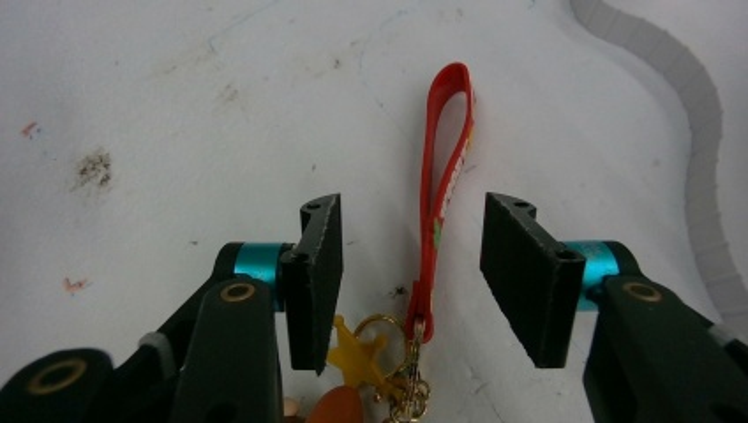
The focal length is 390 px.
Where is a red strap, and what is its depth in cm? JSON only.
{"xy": [450, 83], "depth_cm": 15.8}
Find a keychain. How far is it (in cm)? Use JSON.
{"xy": [403, 390], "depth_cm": 12.0}
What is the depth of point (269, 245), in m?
0.082
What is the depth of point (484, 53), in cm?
17.7
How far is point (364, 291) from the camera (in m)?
0.143
